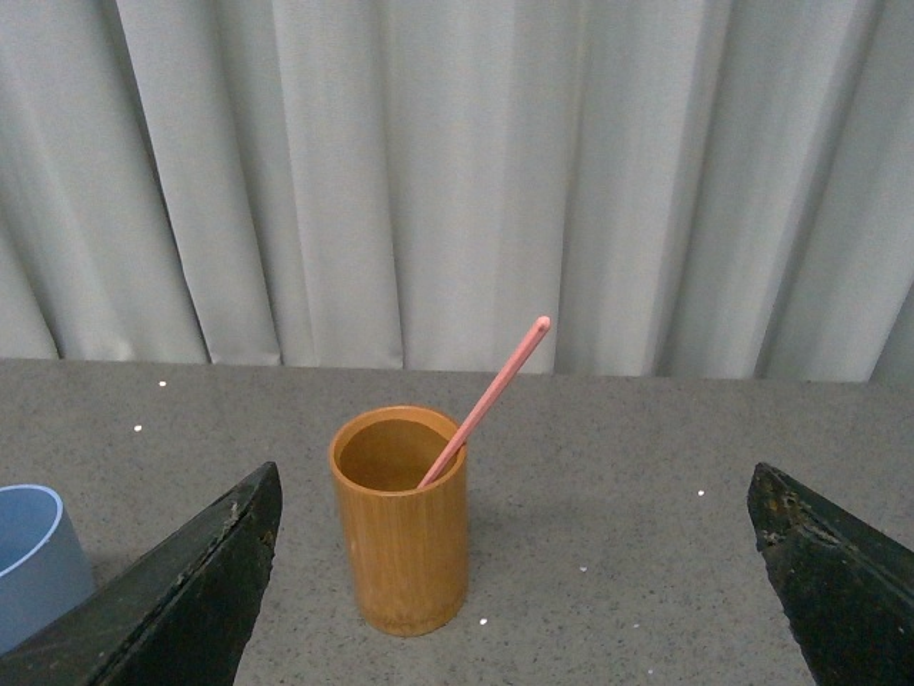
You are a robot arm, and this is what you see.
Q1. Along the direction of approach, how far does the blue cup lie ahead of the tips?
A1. The approach depth from the fingertips to the blue cup is about 132 mm.

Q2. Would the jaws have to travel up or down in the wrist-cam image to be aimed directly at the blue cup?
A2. To point straight at the blue cup, the robot's hand shifts in its camera picture down.

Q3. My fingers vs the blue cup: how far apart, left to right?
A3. The off-center distance of the blue cup from the gripper centerline is 237 mm to the left.

